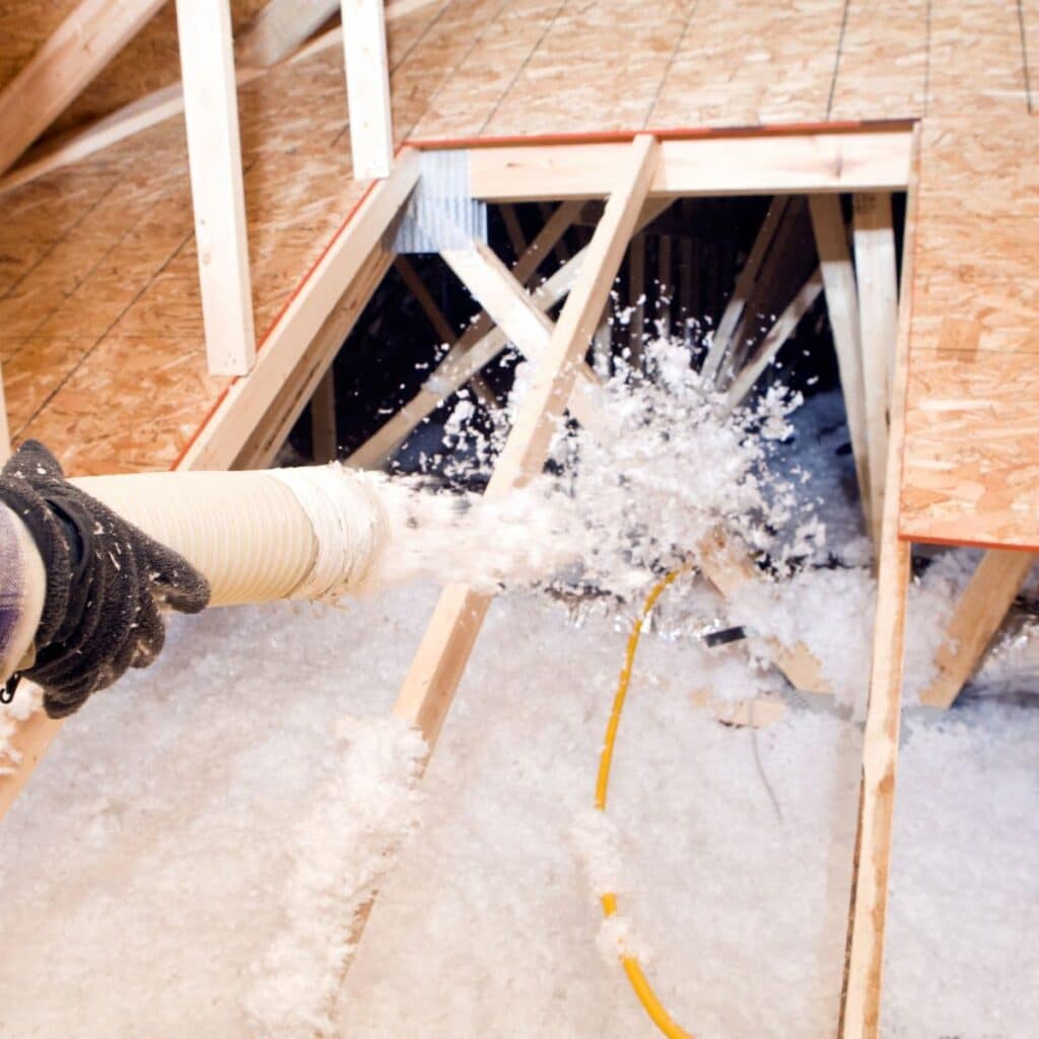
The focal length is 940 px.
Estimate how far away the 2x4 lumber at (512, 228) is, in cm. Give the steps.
Endpoints: (502, 204), (521, 257)
Actual size ≈ 26.4 cm
Size in the image = √((521 − 502)² + (257 − 204)²) = 56 px
Depth = focal length × actual size / size in the image = 940 × 26.4 / 56 = 443.1 cm
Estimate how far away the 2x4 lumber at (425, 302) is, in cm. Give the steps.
Endpoints: (398, 258), (453, 345)
Actual size ≈ 46.5 cm
Size in the image = √((453 − 398)² + (345 − 258)²) = 103 px
Depth = focal length × actual size / size in the image = 940 × 46.5 / 103 = 424.4 cm
